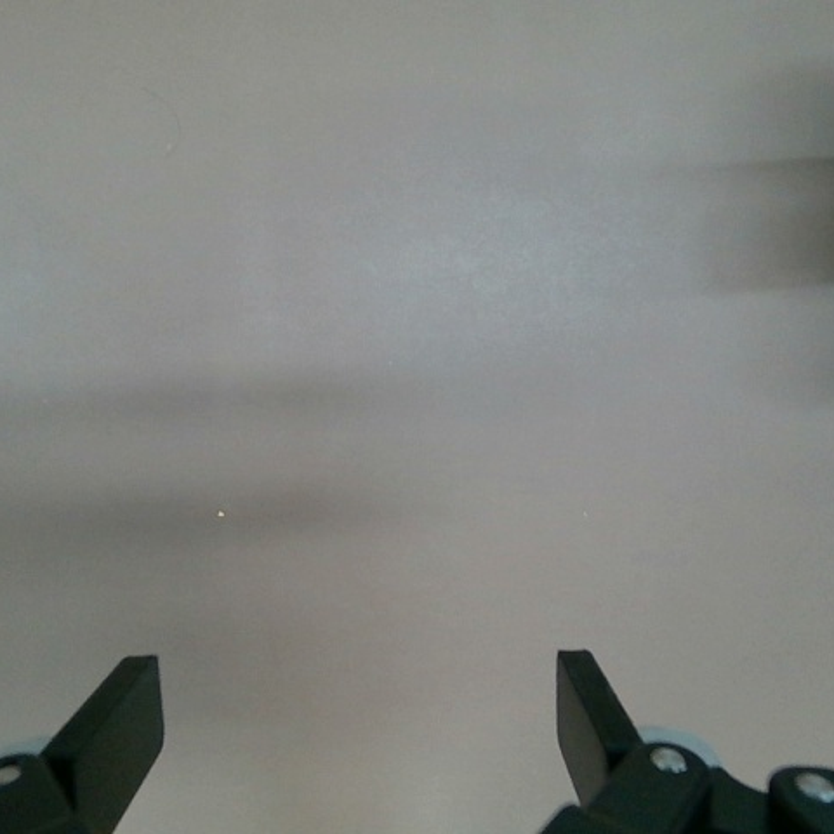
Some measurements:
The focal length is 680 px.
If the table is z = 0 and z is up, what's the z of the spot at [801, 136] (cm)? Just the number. 0.0
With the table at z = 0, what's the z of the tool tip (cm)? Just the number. 41.2
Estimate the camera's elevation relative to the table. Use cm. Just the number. 56.5
